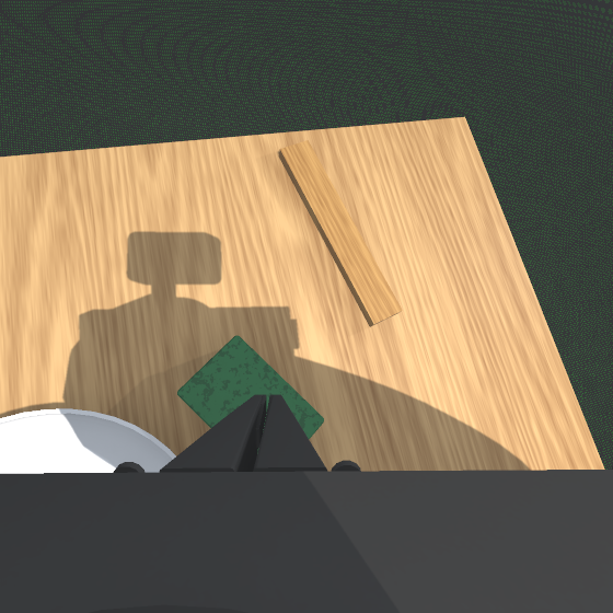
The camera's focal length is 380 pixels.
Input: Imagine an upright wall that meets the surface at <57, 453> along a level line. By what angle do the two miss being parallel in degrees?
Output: 90
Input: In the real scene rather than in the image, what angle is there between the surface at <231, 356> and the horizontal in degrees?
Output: 0
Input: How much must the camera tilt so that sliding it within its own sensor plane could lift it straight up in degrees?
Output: 72
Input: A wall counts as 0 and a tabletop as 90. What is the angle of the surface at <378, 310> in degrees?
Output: 90
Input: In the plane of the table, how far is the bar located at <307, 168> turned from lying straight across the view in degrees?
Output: 63
